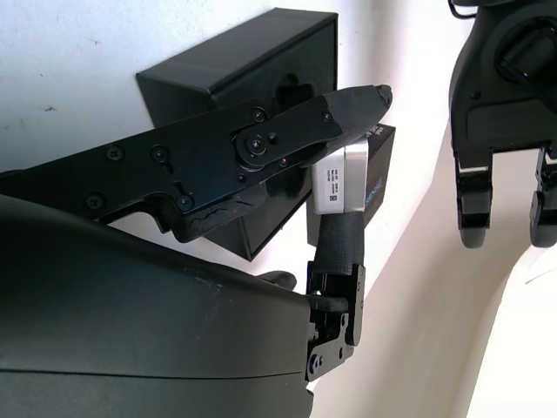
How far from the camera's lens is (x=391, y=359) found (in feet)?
2.419

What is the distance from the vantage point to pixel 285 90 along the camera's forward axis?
5.72 inches

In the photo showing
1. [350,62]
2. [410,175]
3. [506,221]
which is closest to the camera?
[350,62]

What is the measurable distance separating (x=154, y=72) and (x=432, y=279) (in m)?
0.852

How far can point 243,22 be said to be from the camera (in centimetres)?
16.3

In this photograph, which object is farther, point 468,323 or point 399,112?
point 468,323

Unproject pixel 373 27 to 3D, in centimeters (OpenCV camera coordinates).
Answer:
(7.4, -15.3, 28.5)

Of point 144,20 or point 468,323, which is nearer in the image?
point 144,20

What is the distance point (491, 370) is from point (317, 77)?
2.510 ft

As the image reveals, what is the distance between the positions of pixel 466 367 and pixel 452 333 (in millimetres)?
74

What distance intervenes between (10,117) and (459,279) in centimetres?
92.3

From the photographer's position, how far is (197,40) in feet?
0.476

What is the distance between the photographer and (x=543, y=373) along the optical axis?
711 millimetres

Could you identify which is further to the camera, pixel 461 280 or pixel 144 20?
pixel 461 280

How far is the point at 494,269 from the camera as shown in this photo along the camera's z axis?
2.829 ft

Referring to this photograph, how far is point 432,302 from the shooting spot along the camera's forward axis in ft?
2.652

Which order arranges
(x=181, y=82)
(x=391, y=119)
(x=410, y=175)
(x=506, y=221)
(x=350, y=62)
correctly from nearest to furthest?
1. (x=181, y=82)
2. (x=350, y=62)
3. (x=391, y=119)
4. (x=410, y=175)
5. (x=506, y=221)

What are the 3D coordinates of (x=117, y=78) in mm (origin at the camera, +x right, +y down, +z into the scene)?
(-61, -48, 124)

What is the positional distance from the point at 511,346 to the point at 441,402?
0.185 m

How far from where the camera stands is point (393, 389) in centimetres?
70.8

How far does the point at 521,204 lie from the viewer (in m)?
0.969

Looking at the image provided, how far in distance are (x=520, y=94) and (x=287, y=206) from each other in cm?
15.5

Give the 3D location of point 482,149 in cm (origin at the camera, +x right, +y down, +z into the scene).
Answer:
(13.5, -4.2, 23.3)
